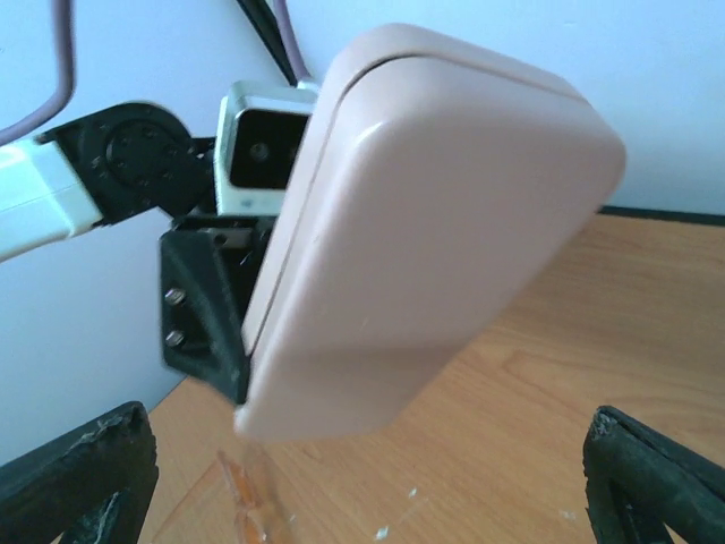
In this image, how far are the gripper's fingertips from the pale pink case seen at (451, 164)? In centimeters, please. 5.6
